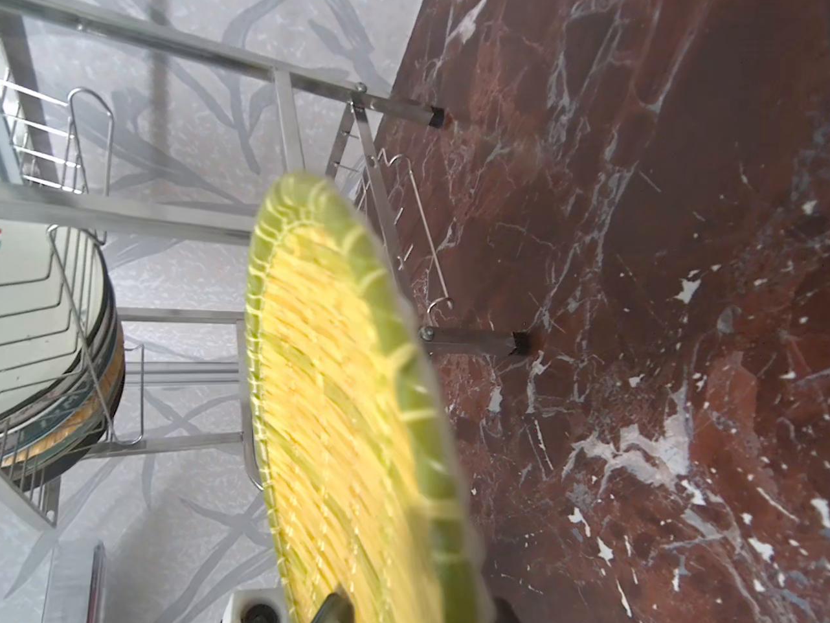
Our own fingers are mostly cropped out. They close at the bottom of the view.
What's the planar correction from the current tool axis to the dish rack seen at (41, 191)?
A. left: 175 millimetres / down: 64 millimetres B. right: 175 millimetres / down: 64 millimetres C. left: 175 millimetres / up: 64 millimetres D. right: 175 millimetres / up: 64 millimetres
C
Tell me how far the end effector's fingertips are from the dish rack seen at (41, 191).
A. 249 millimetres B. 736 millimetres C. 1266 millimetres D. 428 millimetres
A
